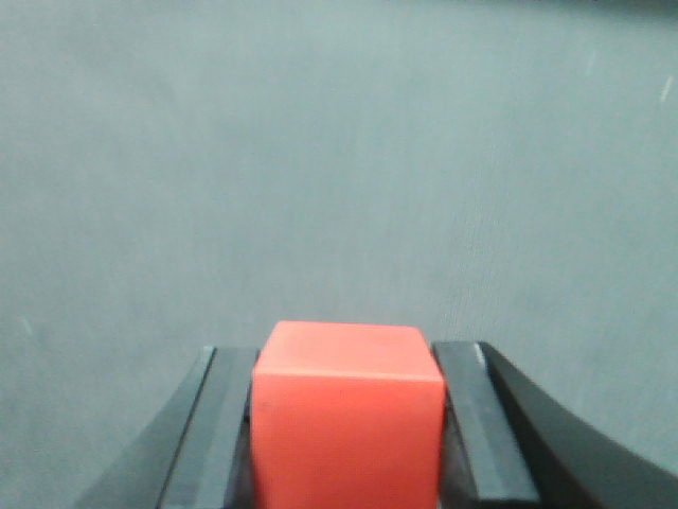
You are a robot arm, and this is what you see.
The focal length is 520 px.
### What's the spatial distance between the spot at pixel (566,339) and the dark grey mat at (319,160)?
0.299 meters

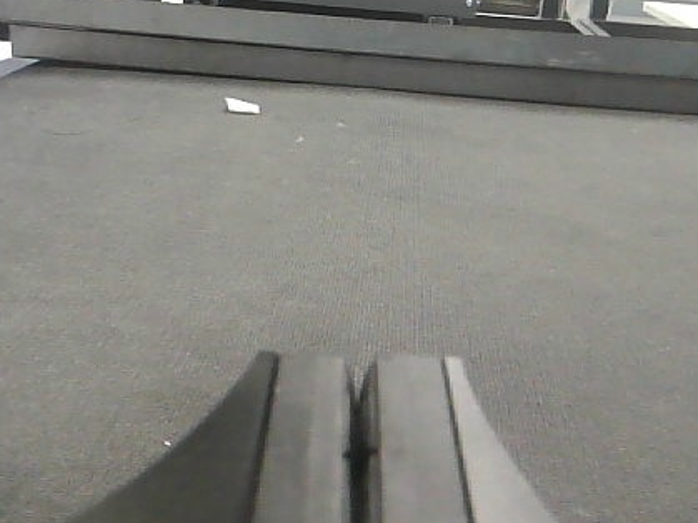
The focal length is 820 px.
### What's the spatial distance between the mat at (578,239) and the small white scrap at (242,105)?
0.396 meters

